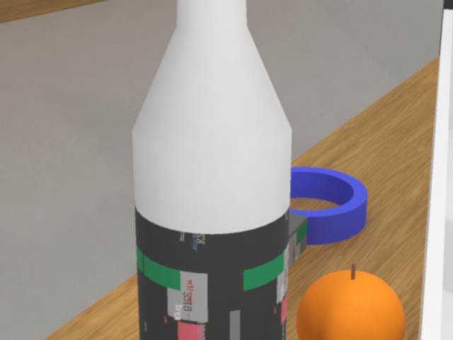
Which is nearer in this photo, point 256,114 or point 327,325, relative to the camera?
point 256,114

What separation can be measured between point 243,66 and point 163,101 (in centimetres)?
3.9

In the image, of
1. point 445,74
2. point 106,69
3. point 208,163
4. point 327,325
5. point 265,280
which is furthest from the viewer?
point 106,69

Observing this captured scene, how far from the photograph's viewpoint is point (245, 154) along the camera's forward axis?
0.46m

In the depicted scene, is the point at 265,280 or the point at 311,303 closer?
the point at 265,280

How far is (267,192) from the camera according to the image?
1.551ft

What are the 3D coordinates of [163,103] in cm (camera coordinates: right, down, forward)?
(-2.8, -3.0, 46.4)

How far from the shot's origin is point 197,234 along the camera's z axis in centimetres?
47.0

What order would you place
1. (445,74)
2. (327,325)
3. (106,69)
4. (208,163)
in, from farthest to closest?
(106,69) > (445,74) > (327,325) > (208,163)

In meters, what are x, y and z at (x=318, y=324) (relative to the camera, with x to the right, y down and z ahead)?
(0.054, 0.090, 0.601)

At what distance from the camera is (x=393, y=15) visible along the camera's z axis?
4.27 metres

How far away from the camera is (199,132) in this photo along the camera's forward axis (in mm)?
456

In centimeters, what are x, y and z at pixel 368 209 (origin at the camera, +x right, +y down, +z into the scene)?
(11.7, 3.2, 84.6)

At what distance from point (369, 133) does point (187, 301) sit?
0.55 metres

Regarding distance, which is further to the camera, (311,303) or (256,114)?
(311,303)

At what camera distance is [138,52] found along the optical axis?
148.03 inches

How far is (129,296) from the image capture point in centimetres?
71.5

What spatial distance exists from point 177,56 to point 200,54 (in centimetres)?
1.2

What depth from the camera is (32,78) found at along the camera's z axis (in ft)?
11.40

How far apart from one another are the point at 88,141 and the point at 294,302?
2290 mm

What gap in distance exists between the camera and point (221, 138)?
17.94 inches

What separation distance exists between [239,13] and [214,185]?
7.8 centimetres

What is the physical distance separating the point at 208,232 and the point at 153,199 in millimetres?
30
